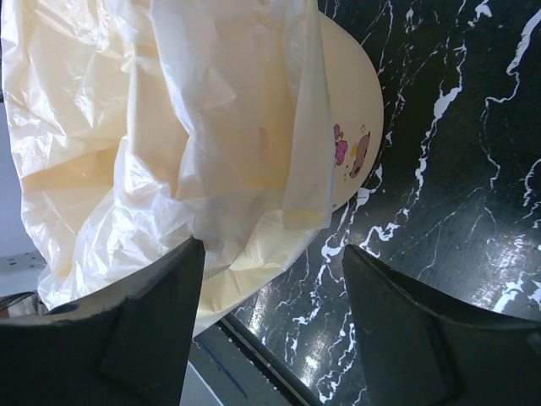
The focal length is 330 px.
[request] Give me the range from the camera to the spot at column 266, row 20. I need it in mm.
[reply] approximately 139 millimetres
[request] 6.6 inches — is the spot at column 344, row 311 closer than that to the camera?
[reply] nope
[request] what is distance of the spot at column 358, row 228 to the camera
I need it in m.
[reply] approximately 0.342 metres
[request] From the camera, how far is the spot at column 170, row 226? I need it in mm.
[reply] approximately 133 millimetres
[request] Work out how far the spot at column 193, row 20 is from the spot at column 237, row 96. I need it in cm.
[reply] approximately 3.0 centimetres
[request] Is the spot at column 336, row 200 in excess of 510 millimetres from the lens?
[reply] nope
